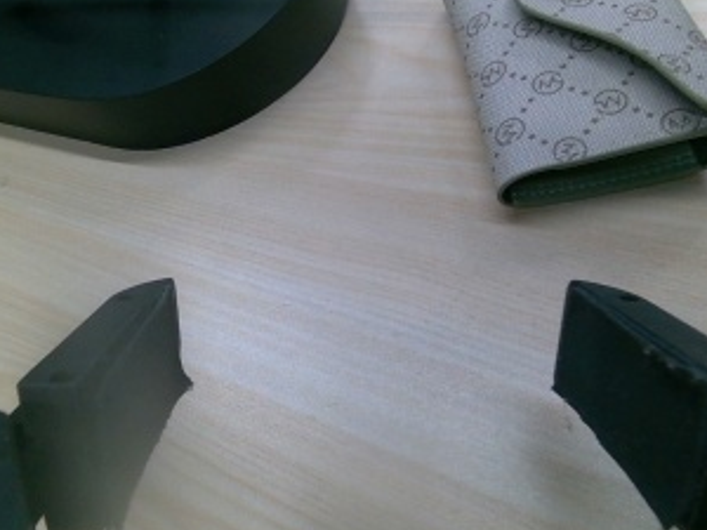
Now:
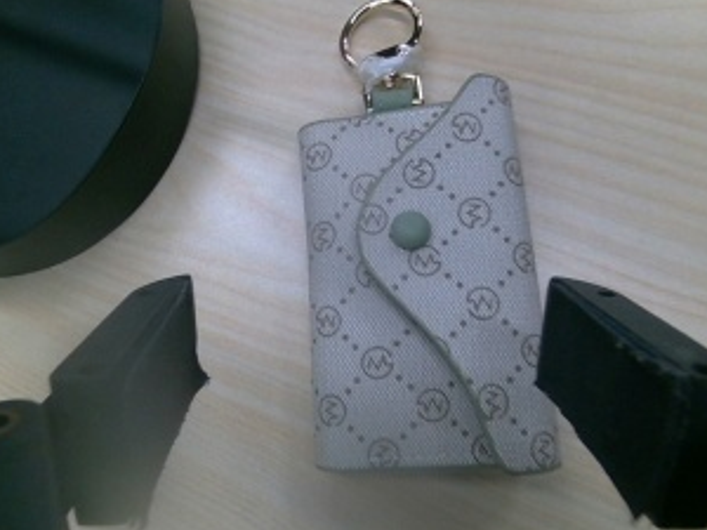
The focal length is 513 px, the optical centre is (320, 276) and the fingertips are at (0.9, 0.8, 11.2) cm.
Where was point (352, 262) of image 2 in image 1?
[508, 27]
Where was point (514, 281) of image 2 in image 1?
[666, 0]
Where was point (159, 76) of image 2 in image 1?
out of view
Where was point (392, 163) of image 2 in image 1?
out of view
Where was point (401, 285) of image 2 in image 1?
[560, 13]
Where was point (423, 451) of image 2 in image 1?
[610, 137]
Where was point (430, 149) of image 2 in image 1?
out of view
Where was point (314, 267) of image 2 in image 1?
[473, 48]
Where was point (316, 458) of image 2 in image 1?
[497, 184]
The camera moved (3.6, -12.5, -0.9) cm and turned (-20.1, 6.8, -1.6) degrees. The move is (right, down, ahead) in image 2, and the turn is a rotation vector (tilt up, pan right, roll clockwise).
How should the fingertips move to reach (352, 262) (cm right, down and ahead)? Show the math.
In image 1: (508, 27)
Lens distortion: small
Corrected for the turn = (508, 27) rotated by (20.1, -6.8, 1.6) degrees = (495, -229)
Shift in y = -229 - 262 = -491 px
Pixels from centre = -229 - 276 = -505 px
Depth = (focal length * move down - pixels from centre * move ahead) / shift = (513 * (-12.5) - (-505) * (-0.9)) / (-491) = (-6412.5 - 454.5) / (-491) = -6867 / (-491) = 14.0 cm
Right of the camera = (x - centre x) * depth / focal length = (352 - 320) * 14.0 / 513 = 0.9 cm
Down from the camera = (y - centre y) * depth / focal length = (262 - 276) * 14.0 / 513 = -0.4 cm
Offset = (right, down, depth) - fingertips = (0.9, -0.4, 14.0) - (0.9, 0.8, 11.2) = (0.0, -1.2, 2.8) cm
If I closed now, would that point be between the fingertips? no
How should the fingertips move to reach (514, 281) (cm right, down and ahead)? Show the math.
In image 1: (666, 0)
Lens distortion: small
Corrected for the turn = (666, 0) rotated by (20.1, -6.8, 1.6) degrees = (681, -246)
Shift in y = -246 - 281 = -527 px
Pixels from centre = -246 - 276 = -522 px
Depth = (focal length * move down - pixels from centre * move ahead) / shift = (513 * (-12.5) - (-522) * (-0.9)) / (-527) = (-6412.5 - 469.8) / (-527) = -6882.3 / (-527) = 13.1 cm
Right of the camera = (x - centre x) * depth / focal length = (514 - 320) * 13.1 / 513 = 5.0 cm
Down from the camera = (y - centre y) * depth / focal length = (281 - 276) * 13.1 / 513 = 0.1 cm
Offset = (right, down, depth) - fingertips = (5.0, 0.1, 13.1) - (0.9, 0.8, 11.2) = (4.1, -0.7, 1.9) cm
If I closed now, would that point be between the fingertips? no
